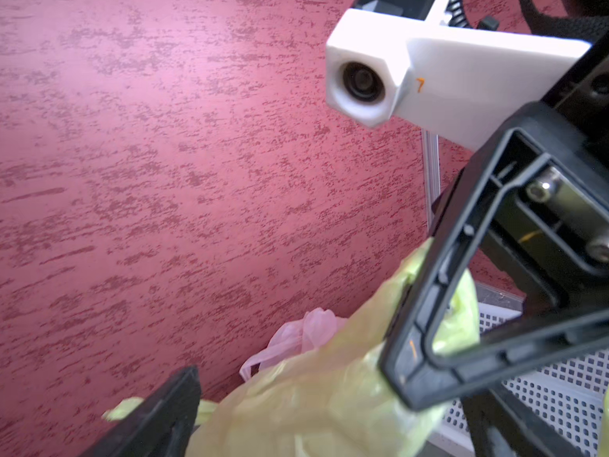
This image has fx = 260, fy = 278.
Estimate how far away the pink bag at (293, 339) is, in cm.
43.8
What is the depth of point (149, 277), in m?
0.455
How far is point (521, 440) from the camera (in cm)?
6.6
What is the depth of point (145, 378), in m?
0.485
